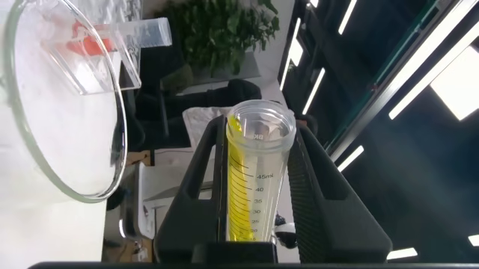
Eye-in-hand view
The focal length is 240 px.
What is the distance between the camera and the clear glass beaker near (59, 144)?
Approximately 0.241 meters.
